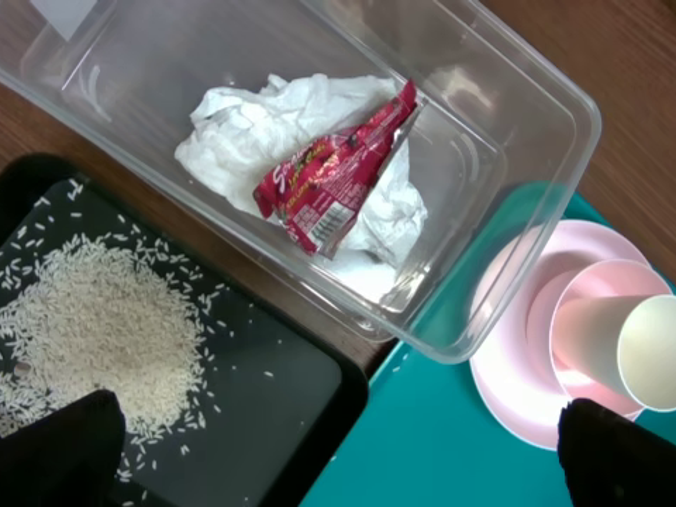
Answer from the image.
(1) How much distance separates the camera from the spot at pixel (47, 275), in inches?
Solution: 12.2
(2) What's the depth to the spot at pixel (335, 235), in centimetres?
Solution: 30.1
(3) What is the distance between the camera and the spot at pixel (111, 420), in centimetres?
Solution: 9.2
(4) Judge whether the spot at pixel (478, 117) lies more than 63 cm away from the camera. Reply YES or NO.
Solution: NO
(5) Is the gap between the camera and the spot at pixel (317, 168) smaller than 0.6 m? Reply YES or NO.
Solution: YES
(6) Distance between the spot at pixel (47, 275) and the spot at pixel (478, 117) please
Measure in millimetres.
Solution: 329
